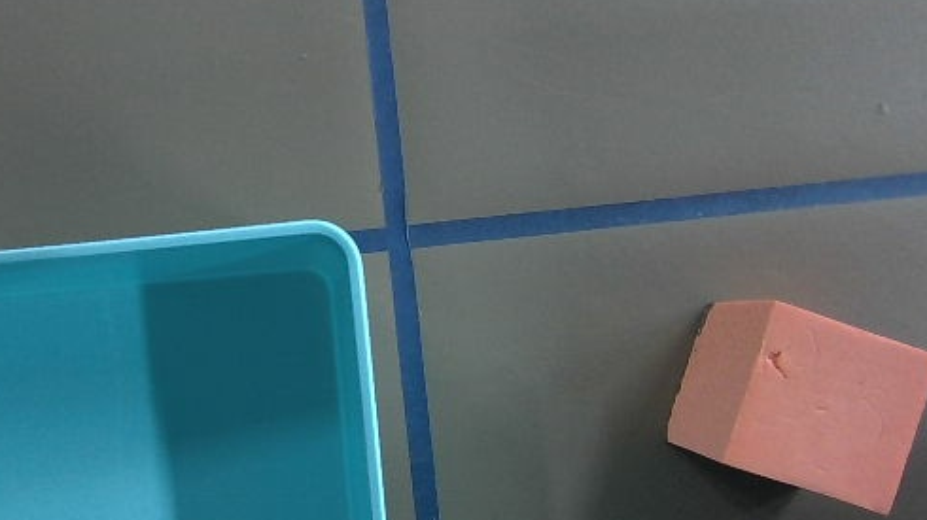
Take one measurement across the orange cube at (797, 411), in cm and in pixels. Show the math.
Physical size ≈ 6.0 cm
Edge pixels: (774, 480), (829, 319)
Size in the image = sqrt((829 - 774)^2 + (480 - 319)^2) = 170 px
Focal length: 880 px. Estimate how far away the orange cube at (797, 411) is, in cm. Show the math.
Depth = focal length * physical size / size in the image = 880 * 6.0 / 170 = 31.1 cm
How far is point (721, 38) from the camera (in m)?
0.366
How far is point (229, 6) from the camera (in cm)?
36.5
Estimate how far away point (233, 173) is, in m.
0.366
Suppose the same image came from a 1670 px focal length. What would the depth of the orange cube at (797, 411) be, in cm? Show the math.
Depth = focal length * physical size / size in the image = 1670 * 6.0 / 170 = 58.9 cm
